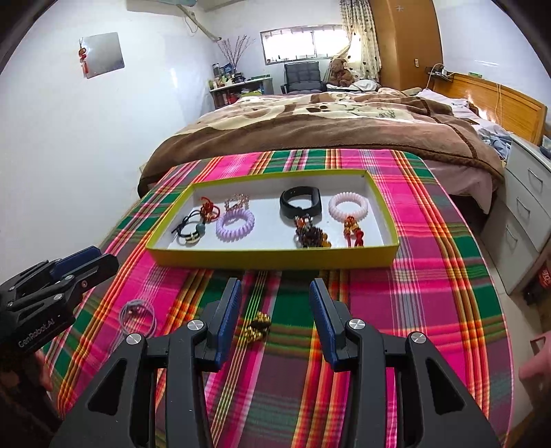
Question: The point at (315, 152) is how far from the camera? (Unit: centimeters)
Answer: Roughly 42.1 centimeters.

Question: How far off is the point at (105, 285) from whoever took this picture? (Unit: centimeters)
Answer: Roughly 22.9 centimeters.

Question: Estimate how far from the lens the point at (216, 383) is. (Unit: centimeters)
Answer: Roughly 13.5 centimeters.

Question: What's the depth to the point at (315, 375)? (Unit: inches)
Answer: Roughly 5.1 inches.

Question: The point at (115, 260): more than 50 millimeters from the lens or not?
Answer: Yes.

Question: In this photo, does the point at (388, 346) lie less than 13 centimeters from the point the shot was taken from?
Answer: Yes.

